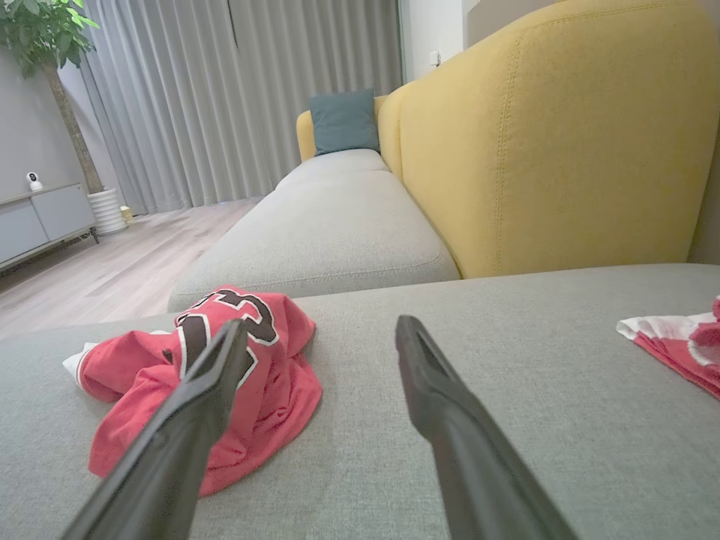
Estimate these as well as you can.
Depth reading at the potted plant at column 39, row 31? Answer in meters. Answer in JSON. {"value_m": 2.56}
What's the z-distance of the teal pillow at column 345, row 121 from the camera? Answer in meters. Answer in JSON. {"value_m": 2.68}
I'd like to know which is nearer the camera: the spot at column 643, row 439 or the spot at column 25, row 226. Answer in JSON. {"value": "spot at column 643, row 439"}
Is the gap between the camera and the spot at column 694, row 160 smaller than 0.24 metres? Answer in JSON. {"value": false}
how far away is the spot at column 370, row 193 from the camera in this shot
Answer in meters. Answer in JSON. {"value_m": 1.12}
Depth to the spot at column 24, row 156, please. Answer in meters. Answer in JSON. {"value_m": 2.56}
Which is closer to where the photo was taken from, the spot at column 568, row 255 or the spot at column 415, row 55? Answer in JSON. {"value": "spot at column 568, row 255"}
